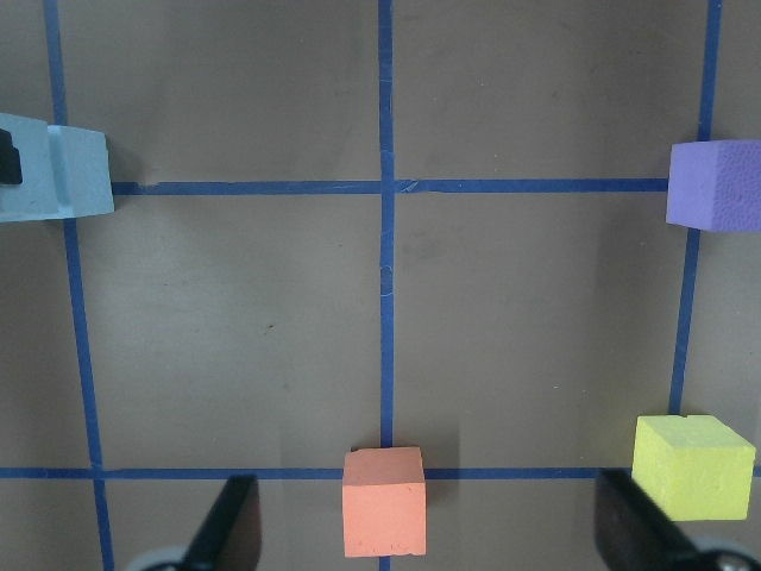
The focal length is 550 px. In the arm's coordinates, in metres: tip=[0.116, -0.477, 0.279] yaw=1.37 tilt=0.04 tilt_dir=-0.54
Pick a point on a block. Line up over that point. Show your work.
Block: pixel (693, 464)
Spot straight below the gripper: (404, 311)
Error right in the image ≈ 0.206 m
Error up in the image ≈ -0.107 m
Image right, in the arm's axes = (cos(yaw), sin(yaw)) = (cos(1.37), sin(1.37)) = (0.199, 0.980)
Image up, in the arm's axes = (-sin(yaw), cos(yaw)) = (-0.980, 0.199)
Move = error right · image right + error up · image up = 0.206 · (0.199, 0.980) + (-0.107) · (-0.980, 0.199) = (0.146, 0.181) m
Goal = tip + move = (0.116, -0.477) + (0.146, 0.181) = (0.262, -0.296) m
Distance to move = √(0.146² + 0.181²) = 0.233 m
Lined up before moving (within 0.02 m)? 0.233 ≥ 0.02, so no
